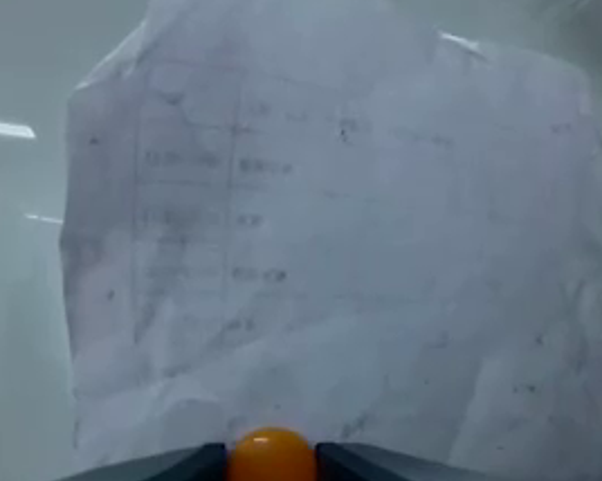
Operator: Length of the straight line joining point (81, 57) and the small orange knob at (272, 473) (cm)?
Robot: Around 19.0 centimetres.
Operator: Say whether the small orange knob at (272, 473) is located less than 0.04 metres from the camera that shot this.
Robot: nope
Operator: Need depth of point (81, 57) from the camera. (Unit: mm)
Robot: Roughly 132 millimetres from the viewpoint.
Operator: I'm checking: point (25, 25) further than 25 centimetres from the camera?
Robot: nope
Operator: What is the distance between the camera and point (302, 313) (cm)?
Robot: That's 10.7 centimetres.
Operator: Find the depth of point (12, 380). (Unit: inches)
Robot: 3.5 inches, roughly.
